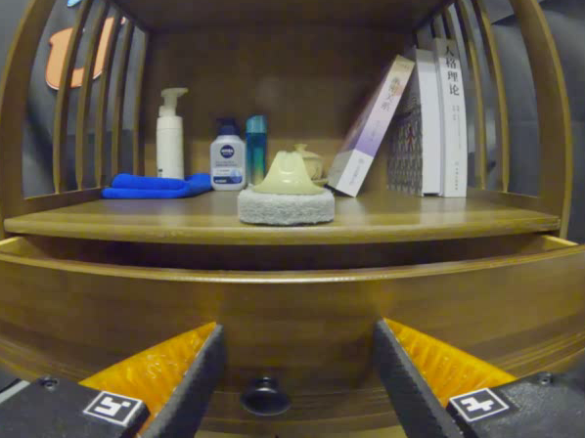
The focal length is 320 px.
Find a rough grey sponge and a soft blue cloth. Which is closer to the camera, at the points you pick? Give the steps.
Rough grey sponge: pixel (271, 209), depth ~ 22.4 cm
Soft blue cloth: pixel (132, 187), depth ~ 41.9 cm
Compare the depths: 22.4 < 41.9
Closer: rough grey sponge
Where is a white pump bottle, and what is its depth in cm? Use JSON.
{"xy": [166, 118], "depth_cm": 47.2}
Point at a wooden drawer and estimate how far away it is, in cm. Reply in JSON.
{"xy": [63, 314], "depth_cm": 13.8}
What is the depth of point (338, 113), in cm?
55.5
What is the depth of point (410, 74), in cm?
39.2
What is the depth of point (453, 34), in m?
0.379
